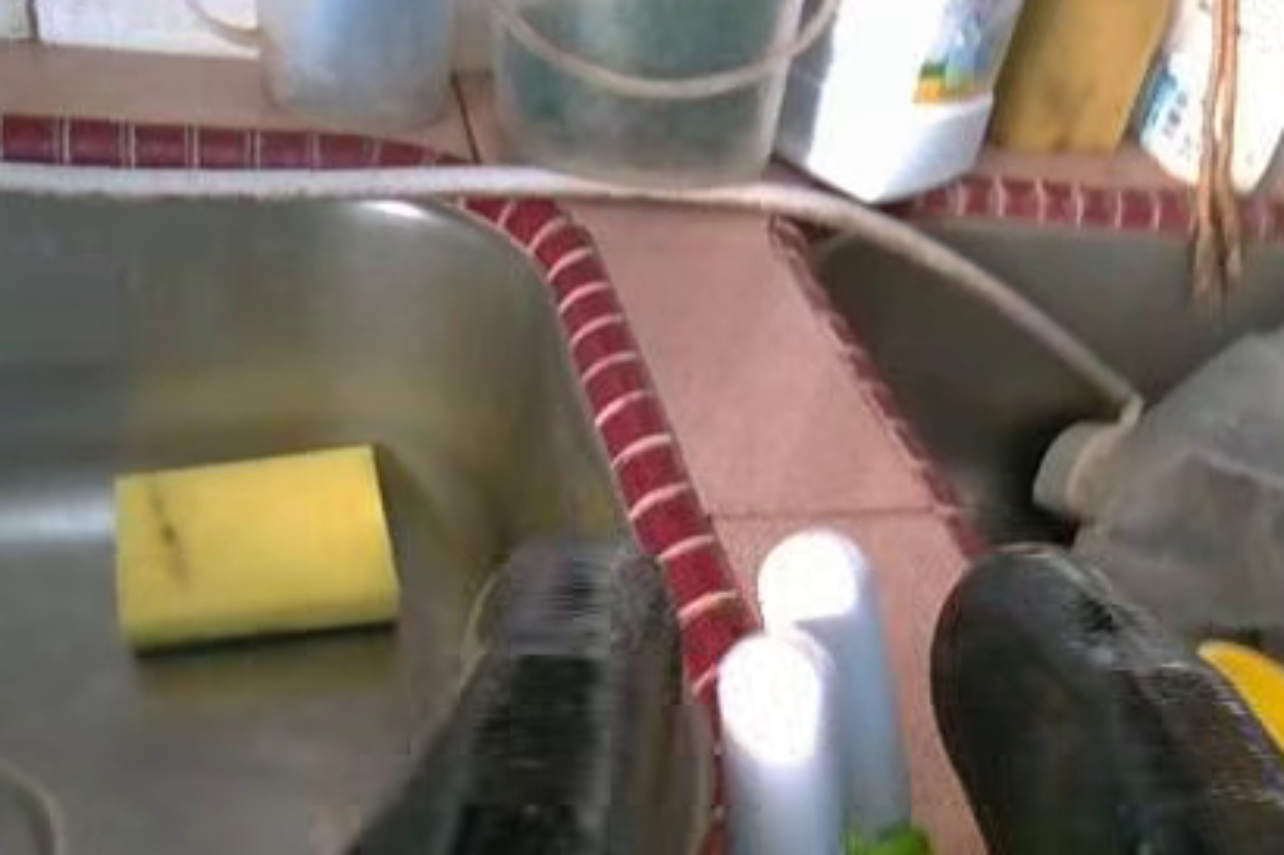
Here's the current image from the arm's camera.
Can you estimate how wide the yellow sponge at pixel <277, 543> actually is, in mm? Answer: 90 mm
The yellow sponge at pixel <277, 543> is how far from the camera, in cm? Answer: 44.6 cm
